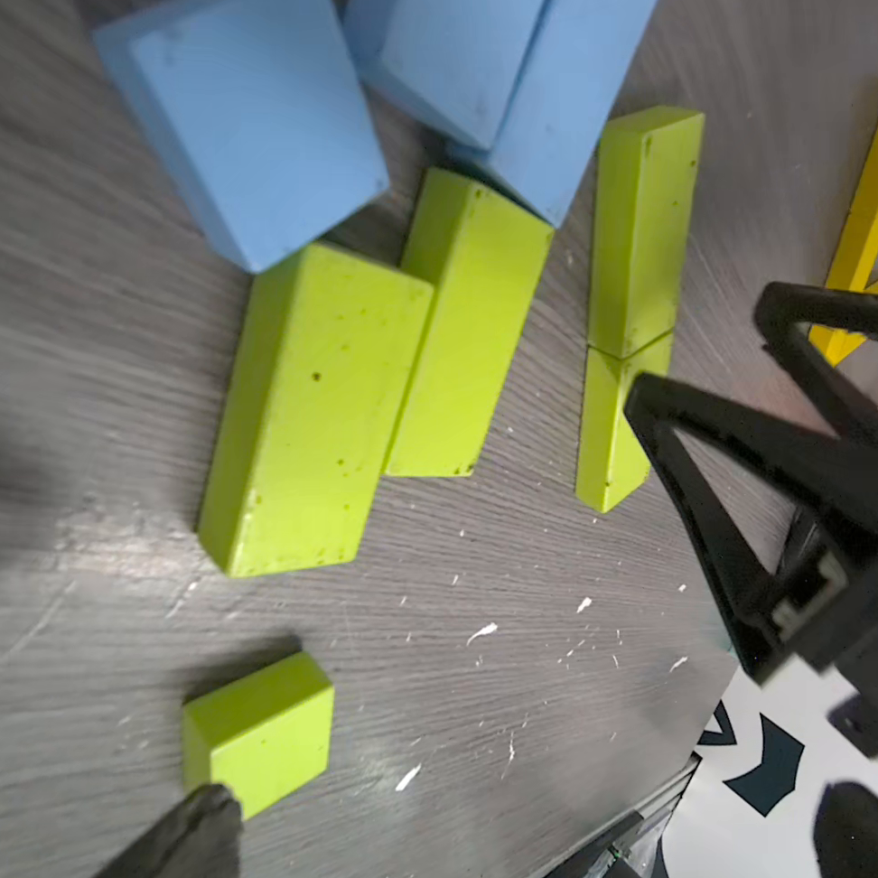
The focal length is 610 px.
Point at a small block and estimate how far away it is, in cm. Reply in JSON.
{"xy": [330, 339], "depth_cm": 10.8}
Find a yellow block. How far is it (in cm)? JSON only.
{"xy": [612, 471], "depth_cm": 21.5}
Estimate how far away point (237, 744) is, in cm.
13.3
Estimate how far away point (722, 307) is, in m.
0.263
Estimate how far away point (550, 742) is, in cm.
33.3
